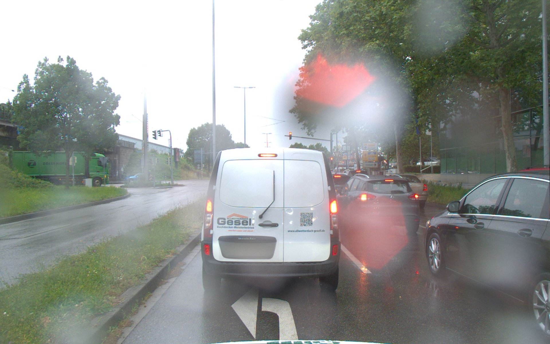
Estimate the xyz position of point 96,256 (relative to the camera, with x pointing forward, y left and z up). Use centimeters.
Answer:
(700, 277, -126)

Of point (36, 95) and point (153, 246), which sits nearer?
point (153, 246)

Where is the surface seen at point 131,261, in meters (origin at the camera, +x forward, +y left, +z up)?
(6.06, 1.95, -1.15)

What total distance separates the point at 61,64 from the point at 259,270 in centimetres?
3089

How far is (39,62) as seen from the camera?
3149cm

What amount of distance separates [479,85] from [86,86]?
25.1 metres

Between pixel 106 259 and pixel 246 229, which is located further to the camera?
pixel 106 259

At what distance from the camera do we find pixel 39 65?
103ft

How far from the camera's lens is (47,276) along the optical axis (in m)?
5.34

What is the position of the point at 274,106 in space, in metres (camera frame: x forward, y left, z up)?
(5.48, 0.06, 0.71)

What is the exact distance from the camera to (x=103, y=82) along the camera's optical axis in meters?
31.7

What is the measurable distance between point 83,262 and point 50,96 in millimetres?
27069

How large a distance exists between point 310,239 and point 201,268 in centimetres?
132

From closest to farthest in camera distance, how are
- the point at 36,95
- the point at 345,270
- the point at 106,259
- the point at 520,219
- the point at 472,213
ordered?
the point at 520,219 < the point at 345,270 < the point at 472,213 < the point at 106,259 < the point at 36,95

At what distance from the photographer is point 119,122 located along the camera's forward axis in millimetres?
31780

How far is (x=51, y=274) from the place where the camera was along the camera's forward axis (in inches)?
250

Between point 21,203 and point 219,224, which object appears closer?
point 219,224

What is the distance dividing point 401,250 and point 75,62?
2746cm

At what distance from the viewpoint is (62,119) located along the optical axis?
34.5 meters

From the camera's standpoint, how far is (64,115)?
3216cm

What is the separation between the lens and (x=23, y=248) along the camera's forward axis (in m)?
10.3

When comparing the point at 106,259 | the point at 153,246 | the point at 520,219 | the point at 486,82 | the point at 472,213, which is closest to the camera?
the point at 520,219

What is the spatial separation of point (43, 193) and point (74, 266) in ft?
80.3
